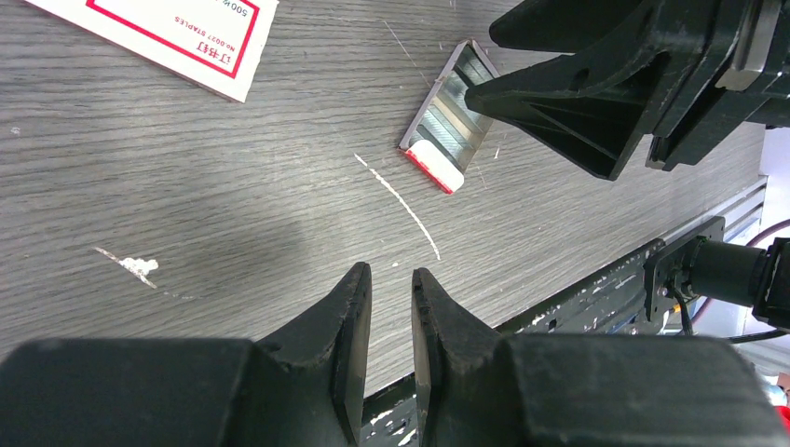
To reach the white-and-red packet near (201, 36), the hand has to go left.
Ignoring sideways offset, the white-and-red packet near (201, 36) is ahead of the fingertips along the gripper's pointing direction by 4.7 cm.
